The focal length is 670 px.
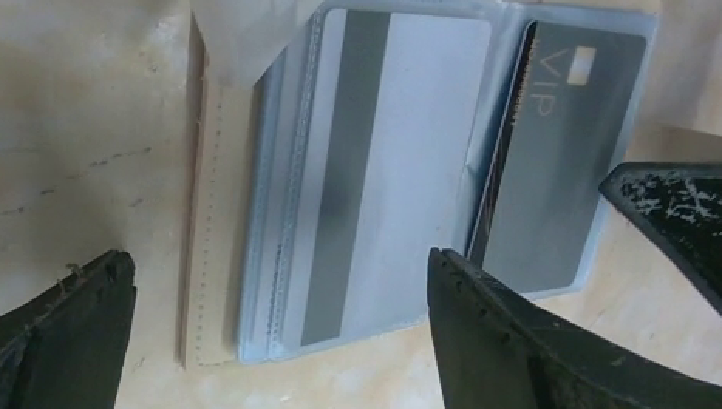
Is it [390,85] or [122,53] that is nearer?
[122,53]

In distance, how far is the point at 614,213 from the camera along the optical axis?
26.3 centimetres

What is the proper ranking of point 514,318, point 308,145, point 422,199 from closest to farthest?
point 514,318, point 308,145, point 422,199

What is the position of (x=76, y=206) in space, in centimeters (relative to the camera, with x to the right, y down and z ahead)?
(-6.1, 0.0, 13.7)

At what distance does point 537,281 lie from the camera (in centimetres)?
22.9

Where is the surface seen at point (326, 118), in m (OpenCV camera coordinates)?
(-0.008, -0.020, 0.153)

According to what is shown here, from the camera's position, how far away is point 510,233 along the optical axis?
212 mm

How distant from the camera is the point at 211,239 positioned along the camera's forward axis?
0.159 m

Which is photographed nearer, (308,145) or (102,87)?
(102,87)

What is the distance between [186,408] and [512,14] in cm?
13.7

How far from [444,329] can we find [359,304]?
0.161 ft

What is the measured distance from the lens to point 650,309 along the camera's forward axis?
12.04 inches

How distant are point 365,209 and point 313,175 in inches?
0.81

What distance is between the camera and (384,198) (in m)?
0.174

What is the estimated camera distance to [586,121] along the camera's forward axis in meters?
0.215

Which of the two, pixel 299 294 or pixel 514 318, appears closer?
pixel 514 318

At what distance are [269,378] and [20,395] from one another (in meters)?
0.111

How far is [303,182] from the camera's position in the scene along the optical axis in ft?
0.512

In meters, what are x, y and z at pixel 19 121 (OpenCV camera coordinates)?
(-0.068, -0.016, 0.124)

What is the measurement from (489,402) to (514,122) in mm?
104

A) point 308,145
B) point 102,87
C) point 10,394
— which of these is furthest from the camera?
point 308,145

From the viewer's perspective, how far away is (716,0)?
0.832 ft

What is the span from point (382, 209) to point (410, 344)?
6.3cm
